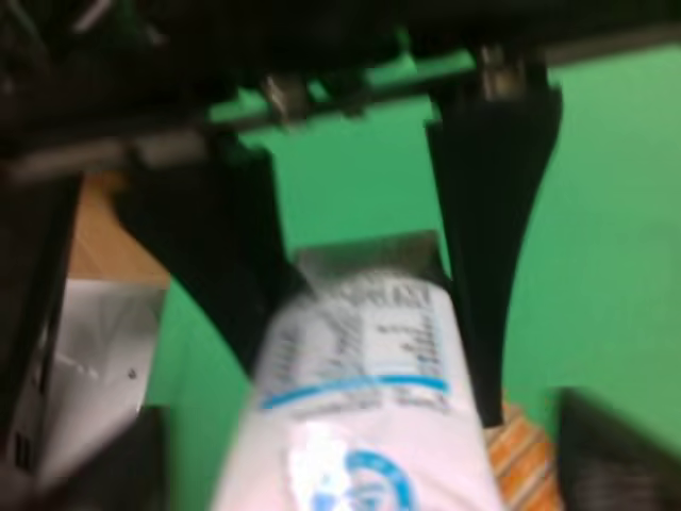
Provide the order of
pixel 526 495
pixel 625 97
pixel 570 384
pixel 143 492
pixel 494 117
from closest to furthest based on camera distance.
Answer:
pixel 143 492 < pixel 494 117 < pixel 526 495 < pixel 570 384 < pixel 625 97

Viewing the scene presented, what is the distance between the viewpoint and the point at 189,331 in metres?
0.392

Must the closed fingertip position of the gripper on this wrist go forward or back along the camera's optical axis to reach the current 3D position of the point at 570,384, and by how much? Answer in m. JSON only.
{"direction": "forward", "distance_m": 0.282}

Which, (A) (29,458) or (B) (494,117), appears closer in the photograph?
(B) (494,117)

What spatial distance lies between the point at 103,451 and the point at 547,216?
39.4 centimetres

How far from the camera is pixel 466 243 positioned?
128mm

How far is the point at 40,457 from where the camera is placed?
504 millimetres

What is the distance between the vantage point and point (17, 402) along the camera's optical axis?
0.449 metres

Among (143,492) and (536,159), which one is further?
(536,159)

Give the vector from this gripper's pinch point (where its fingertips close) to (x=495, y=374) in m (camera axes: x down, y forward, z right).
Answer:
(-0.006, 0.011, 0.028)

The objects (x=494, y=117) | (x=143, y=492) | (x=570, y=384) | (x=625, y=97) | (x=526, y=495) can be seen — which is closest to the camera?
(x=143, y=492)

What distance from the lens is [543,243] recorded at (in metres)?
0.440

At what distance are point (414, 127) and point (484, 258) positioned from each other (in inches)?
12.78

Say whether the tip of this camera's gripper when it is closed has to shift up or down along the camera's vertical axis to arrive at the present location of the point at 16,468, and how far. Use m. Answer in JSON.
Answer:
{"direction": "down", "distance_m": 0.121}

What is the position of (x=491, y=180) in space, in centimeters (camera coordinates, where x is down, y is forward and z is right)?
(-1.5, 12.6, 2.9)

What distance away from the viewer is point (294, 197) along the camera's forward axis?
42.3 centimetres

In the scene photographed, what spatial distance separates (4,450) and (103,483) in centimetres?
41.3

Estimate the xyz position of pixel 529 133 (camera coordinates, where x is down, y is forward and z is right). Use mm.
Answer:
(-23, 123, 35)

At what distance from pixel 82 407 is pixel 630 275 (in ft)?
1.371

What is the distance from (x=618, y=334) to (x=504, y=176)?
326 mm

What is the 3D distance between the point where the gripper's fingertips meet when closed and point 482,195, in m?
0.049

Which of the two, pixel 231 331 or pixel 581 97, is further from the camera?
pixel 581 97

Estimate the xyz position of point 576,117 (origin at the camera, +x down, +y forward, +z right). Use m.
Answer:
(-0.101, 0.474, 0.169)

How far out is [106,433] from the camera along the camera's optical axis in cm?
50.8

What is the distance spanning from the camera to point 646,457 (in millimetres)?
89

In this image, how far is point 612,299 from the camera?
42.1 centimetres

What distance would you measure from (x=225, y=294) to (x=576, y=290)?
0.341 meters
